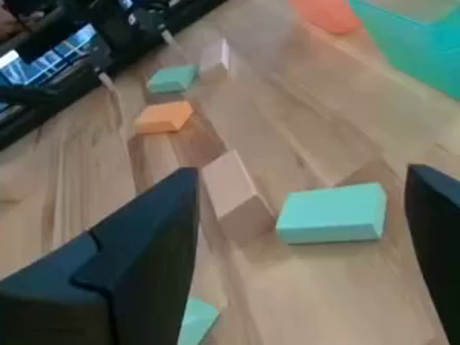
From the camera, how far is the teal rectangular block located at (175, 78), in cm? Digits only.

57.4

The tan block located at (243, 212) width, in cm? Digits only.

3.0

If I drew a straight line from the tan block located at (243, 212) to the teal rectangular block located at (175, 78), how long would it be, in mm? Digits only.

292

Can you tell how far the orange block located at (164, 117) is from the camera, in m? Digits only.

0.504

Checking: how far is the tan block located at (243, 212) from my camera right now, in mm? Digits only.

312

